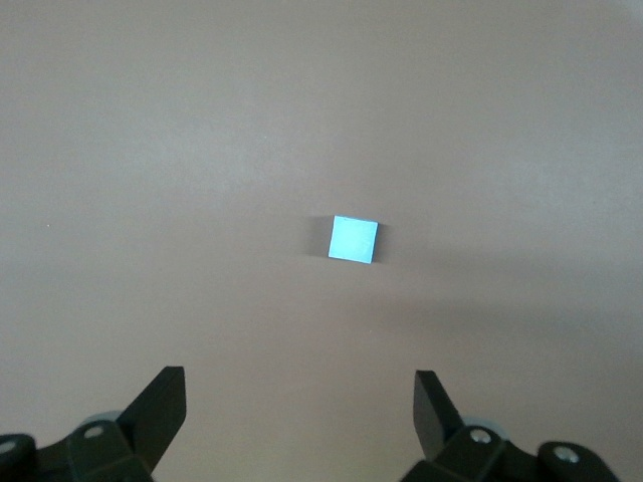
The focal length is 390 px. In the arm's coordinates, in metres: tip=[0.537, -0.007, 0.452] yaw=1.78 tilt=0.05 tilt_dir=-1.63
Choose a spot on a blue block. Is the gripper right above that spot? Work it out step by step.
Blue block: pixel (354, 238)
Spot straight below the gripper: (331, 262)
Error right in the image ≈ 0.033 m
Error up in the image ≈ 0.042 m
Image right, in the arm's axes = (cos(yaw), sin(yaw)) = (cos(1.78), sin(1.78)) = (-0.208, 0.978)
Image up, in the arm's axes = (-sin(yaw), cos(yaw)) = (-0.978, -0.208)
Move = error right · image right + error up · image up = 0.033 · (-0.208, 0.978) + 0.042 · (-0.978, -0.208) = (-0.048, 0.024) m
Target = tip + move = (0.537, -0.007) + (-0.048, 0.024) = (0.489, 0.017) m
Length of the move = √((-0.048)² + 0.024²) = 0.054 m
Lined up (within 0.02 m)? 0.054 ≥ 0.02, so no
